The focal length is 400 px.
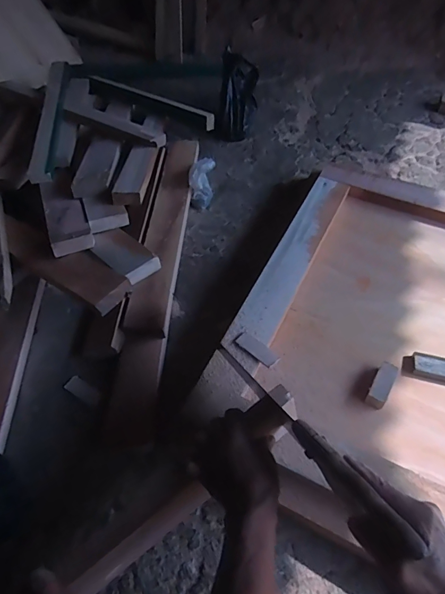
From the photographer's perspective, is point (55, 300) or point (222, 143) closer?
point (55, 300)

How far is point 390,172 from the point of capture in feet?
3.776

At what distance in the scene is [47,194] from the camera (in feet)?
3.007

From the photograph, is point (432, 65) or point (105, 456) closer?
point (105, 456)

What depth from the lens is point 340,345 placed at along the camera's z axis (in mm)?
744

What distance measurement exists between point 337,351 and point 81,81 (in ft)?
4.201

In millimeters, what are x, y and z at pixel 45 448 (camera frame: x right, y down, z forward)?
(-300, 257, 686)

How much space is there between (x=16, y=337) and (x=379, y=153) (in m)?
1.081

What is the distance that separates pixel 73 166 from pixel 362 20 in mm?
1300

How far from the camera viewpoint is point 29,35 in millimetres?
1467

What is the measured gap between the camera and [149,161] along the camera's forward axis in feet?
3.292

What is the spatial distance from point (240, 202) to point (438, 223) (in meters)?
0.475

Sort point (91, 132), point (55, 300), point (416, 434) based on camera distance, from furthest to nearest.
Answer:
point (91, 132) > point (55, 300) > point (416, 434)

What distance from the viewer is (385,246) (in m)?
0.895

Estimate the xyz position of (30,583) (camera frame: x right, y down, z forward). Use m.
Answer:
(-0.218, 0.325, 0.457)

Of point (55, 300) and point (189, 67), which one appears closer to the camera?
point (55, 300)

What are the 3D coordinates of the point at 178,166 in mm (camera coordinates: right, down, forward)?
(-117, -345, 1062)

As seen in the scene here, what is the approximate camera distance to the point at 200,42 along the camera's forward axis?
5.172 ft

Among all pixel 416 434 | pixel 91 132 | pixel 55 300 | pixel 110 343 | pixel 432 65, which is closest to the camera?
pixel 416 434

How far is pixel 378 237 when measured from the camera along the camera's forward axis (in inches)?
35.65

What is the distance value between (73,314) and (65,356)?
95 millimetres

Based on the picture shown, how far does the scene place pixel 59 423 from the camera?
2.342ft

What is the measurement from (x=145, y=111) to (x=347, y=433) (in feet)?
3.621
